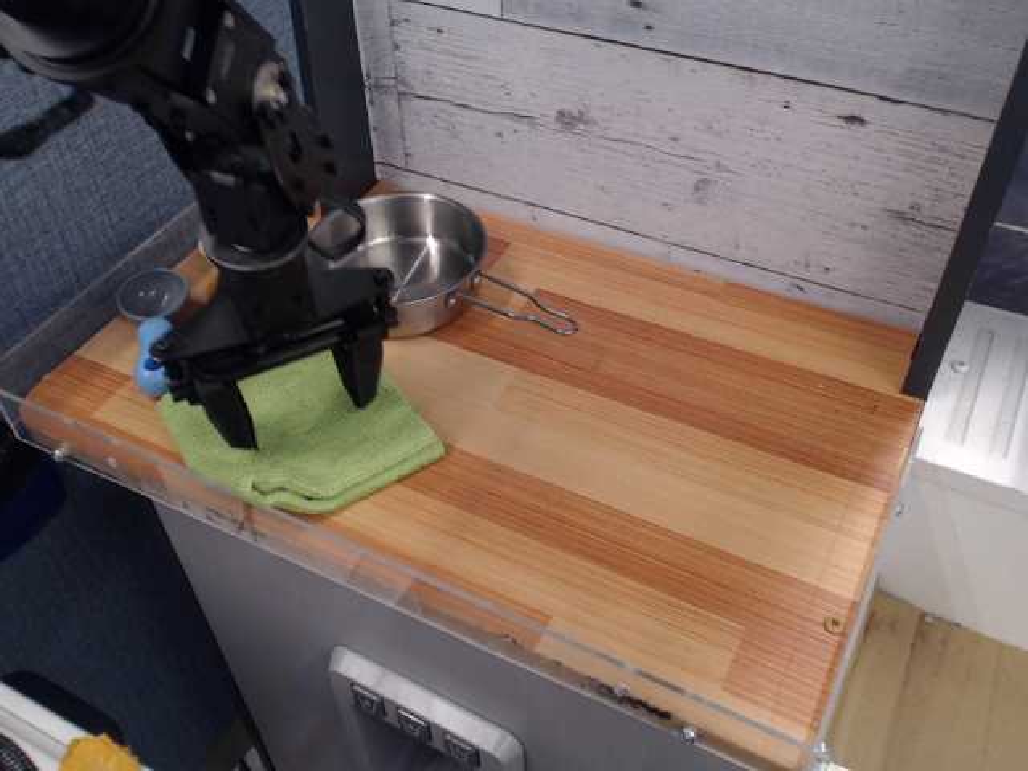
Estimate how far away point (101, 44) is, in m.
0.237
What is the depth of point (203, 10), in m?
0.281
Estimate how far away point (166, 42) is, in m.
0.267
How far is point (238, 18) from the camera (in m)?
0.287
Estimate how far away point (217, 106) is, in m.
0.288
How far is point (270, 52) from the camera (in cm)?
31.0
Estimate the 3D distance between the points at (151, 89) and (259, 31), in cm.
4.7
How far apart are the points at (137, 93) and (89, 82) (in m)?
0.015
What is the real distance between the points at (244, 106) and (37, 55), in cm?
7.1
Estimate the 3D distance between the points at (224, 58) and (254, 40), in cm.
1.7
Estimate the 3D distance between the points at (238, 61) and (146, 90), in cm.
3.1
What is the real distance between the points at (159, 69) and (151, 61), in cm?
0.5
